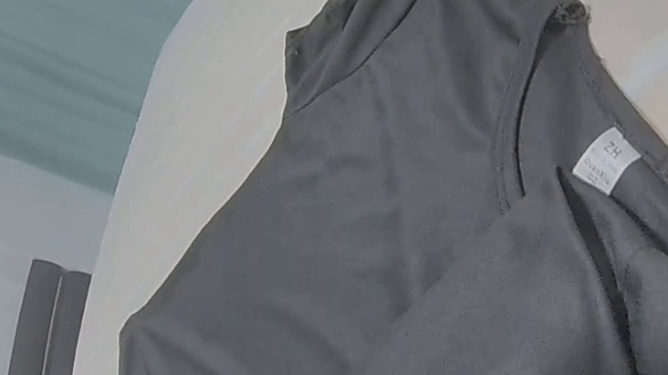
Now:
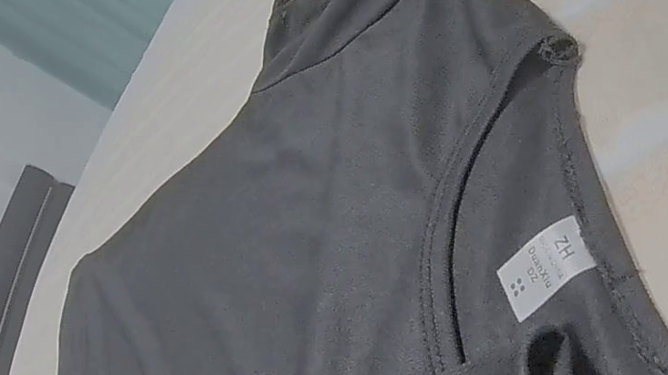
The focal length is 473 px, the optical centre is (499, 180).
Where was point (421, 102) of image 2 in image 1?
[461, 80]
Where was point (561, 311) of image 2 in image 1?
[620, 196]
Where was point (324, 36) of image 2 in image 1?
[347, 52]
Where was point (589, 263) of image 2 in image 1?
[635, 156]
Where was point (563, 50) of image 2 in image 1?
[574, 12]
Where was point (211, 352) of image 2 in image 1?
[303, 344]
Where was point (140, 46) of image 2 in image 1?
[127, 122]
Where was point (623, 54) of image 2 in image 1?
[622, 5]
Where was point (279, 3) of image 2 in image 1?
[291, 36]
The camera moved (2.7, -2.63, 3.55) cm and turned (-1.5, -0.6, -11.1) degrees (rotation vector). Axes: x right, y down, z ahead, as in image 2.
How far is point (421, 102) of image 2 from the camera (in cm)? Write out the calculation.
Same point in image 1: (461, 80)
Lens distortion: small
With the camera's turn undone = (461, 80) rotated by (1.5, 0.6, 11.1) degrees = (487, 62)
Parallax in x = 487 − 421 = 66 px
Pixels from centre = 487 − 499 = -12 px
Depth = (focal length × move right − pixels from centre × move ahead) / parallax = (473 × 2.7 − (-12) × 3.55) / 66 = (1277.1 − (-42.6)) / 66 = 1319.7 / 66 = 20.0 cm
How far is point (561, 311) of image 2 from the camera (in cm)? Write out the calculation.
Same point in image 1: (620, 196)
Lens distortion: small
With the camera's turn undone = (620, 196) rotated by (1.5, 0.6, 11.1) degrees = (621, 207)
Parallax in y = 207 − 311 = -104 px
Pixels from centre = 207 − 180 = 27 px
Depth = (focal length × move down − pixels from centre × move ahead) / parallax = (473 × (-2.63) − 27 × 3.55) / (-104) = (-1243.99 − 95.85) / (-104) = -1339.84 / (-104) = 12.9 cm
